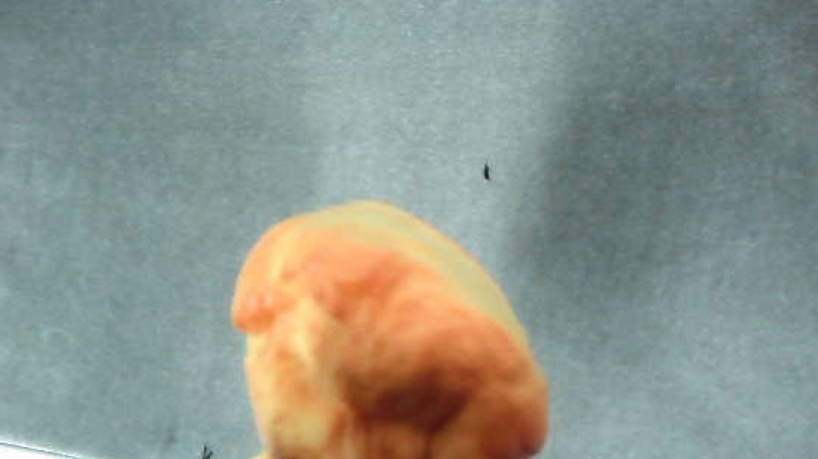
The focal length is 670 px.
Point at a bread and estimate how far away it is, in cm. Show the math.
Position in the image: (383, 365)
Edges: (271, 457), (527, 347)
Size in pixels = √((527 - 271)² + (457 - 347)²) = 279 px
True size ≈ 3.8 cm
Distance = focal length × true size / size in pixels = 670 × 3.8 / 279 = 9.1 cm
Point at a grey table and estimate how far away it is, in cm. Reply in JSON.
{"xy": [102, 140], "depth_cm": 29.3}
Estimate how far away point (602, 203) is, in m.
0.23
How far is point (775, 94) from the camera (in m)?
0.22
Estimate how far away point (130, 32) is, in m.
0.29
